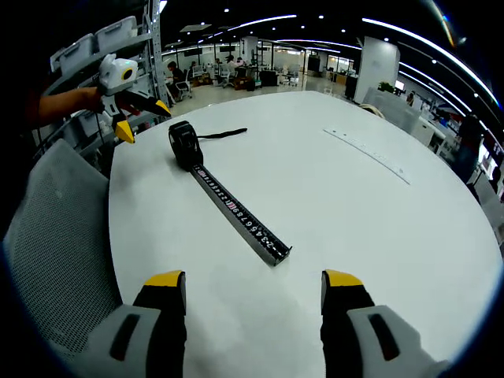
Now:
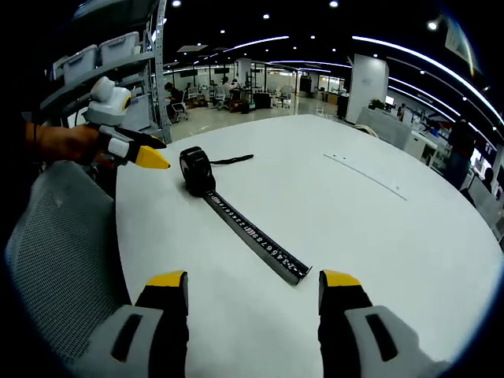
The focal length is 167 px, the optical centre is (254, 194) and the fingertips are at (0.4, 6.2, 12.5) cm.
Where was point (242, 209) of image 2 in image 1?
[228, 183]
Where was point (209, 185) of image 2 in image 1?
[196, 159]
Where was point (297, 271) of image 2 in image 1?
[276, 250]
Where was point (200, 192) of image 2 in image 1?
[187, 166]
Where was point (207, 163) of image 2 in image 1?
[194, 137]
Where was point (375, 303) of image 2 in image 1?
[377, 303]
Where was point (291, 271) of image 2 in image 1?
[270, 251]
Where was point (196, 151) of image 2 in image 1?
[183, 125]
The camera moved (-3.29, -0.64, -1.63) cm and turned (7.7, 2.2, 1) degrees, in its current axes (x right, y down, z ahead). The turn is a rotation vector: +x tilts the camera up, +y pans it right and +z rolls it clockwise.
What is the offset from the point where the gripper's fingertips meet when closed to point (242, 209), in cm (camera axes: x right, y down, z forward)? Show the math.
In image 1: (228, 183)
Lens distortion: small
With the camera's turn undone = (228, 183) rotated by (-7.7, -2.2, -1) degrees = (221, 206)
Shift in x = 221 - 242 = -21 px
Pixels from centre = 221 - 254 = -33 px
Depth = (focal length · move right - pixels from centre · move ahead) / shift = (167 · (-3.29) - (-33) · (-1.63)) / (-21) = (-549.43 - 53.79) / (-21) = -603.22 / (-21) = 28.7 cm
Right of the camera ≈ -2.2 cm
Down from the camera ≈ 2.5 cm
From the fingertips = (right, down, depth) - fingertips = (-2.2, 2.5, 28.7) - (0.4, 6.2, 12.5) = (-2.6, -3.7, 16.2) cm
If I closed now, would that point be between the fingertips? no
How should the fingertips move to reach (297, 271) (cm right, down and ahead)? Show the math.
In image 1: (276, 250)
Lens distortion: too large to triangulate
Estimated depth ≈ 18.6 cm
Right of the camera ≈ 5.3 cm
Down from the camera ≈ 9.5 cm
From the fingertips = (right, down, depth) - fingertips = (5.3, 9.5, 18.6) - (0.4, 6.2, 12.5) = (4.9, 3.3, 6.1) cm
If I closed now, would that point be between the fingertips? no
